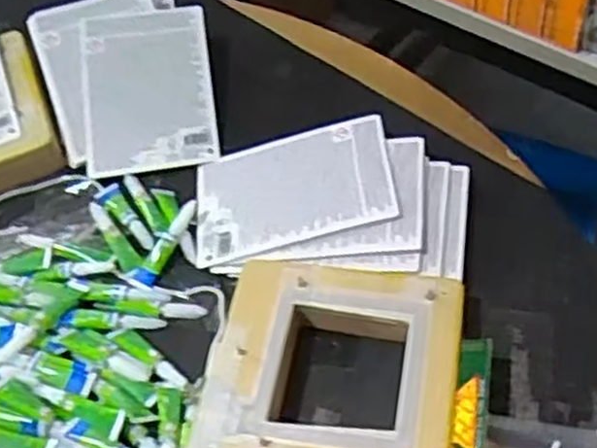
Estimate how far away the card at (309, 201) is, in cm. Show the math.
Opposite edges: (195, 222), (390, 166)
True span ≈ 17.2 cm
Apparent span = sqrt((390 - 195)^2 + (222 - 166)^2) = 203 px
Focal length ≈ 770 px
Distance = focal length * true span / apparent span = 770 * 17.2 / 203 = 65.2 cm
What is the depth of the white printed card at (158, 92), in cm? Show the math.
Opposite edges: (151, 10), (149, 172)
True span ≈ 15.0 cm
Apparent span = sqrt((151 - 149)^2 + (172 - 10)^2) = 162 px
Distance = focal length * true span / apparent span = 770 * 15.0 / 162 = 71.3 cm
